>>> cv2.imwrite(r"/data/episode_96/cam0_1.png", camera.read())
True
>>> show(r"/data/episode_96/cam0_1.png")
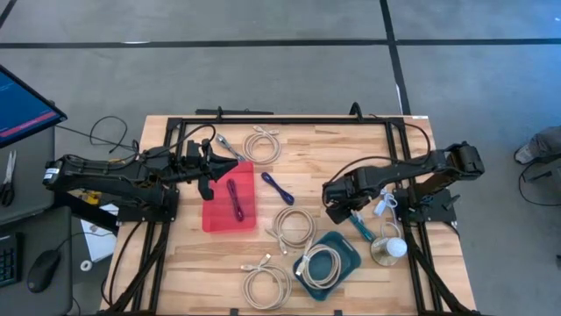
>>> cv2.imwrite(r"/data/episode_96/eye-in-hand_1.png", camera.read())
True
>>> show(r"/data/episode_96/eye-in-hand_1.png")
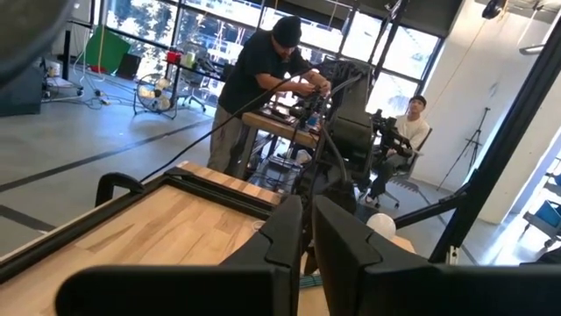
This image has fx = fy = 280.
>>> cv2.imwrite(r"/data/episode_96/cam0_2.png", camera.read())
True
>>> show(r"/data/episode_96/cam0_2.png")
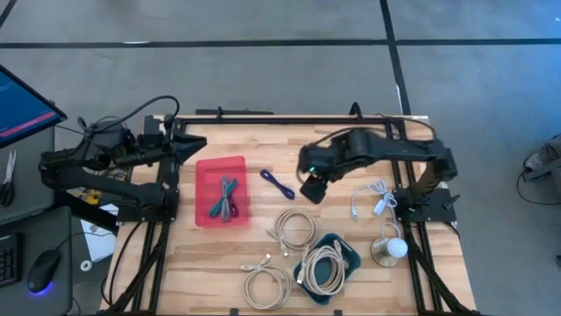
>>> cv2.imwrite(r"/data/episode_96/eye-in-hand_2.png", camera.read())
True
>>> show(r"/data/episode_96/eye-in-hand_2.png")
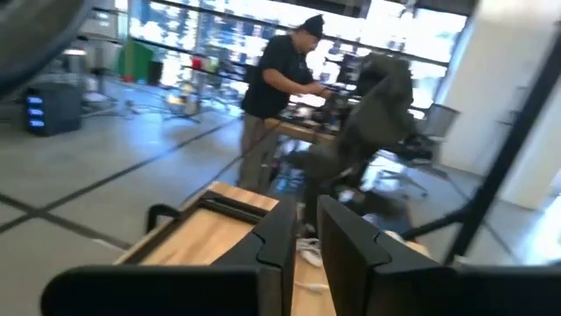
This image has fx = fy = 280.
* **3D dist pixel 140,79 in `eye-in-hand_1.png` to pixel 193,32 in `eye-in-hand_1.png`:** 112 centimetres
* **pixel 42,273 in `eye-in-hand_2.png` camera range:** 152 centimetres
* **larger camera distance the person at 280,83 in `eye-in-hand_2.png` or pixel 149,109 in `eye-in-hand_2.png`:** Pixel 149,109 in `eye-in-hand_2.png`
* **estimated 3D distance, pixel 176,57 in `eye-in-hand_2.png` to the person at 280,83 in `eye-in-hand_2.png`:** 372 centimetres
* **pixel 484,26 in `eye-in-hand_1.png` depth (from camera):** 392 centimetres
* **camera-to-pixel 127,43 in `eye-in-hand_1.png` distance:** 444 centimetres
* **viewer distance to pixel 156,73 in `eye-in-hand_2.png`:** 493 centimetres
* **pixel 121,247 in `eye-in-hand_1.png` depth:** 50 centimetres
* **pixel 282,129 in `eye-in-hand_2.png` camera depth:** 203 centimetres
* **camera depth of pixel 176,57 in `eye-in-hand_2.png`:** 483 centimetres
